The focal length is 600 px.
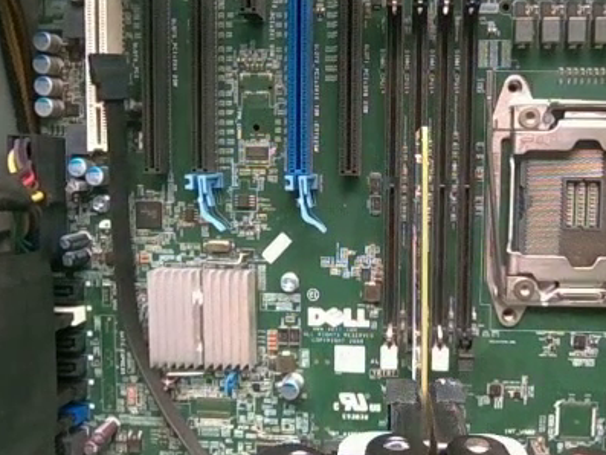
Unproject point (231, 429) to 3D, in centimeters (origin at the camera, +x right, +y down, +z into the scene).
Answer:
(-3.1, 8.9, 27.2)

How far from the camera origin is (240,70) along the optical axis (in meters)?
0.255

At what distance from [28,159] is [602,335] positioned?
242mm

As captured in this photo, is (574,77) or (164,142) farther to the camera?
(164,142)

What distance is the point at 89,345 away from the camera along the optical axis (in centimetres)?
28.1

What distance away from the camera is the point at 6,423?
0.747 ft

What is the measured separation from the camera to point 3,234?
0.262 metres

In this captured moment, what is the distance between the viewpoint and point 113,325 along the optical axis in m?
0.277

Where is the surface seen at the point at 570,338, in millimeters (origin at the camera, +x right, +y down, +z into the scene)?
(112, 47, 242)

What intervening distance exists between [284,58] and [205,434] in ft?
0.549

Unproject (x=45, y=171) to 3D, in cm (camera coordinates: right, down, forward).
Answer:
(-10.4, -2.3, 25.7)

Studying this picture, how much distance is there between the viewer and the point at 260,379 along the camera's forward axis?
0.878 feet

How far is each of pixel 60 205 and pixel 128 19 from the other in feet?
0.277

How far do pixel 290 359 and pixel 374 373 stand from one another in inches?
1.44

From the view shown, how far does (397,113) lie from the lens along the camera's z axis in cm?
24.3

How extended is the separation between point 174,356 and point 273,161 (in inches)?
3.64

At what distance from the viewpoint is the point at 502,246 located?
0.241 metres

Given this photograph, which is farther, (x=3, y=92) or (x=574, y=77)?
(x=3, y=92)

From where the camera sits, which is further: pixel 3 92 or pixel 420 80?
pixel 3 92

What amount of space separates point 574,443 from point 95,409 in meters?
0.212

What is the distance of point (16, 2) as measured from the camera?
25.1 cm
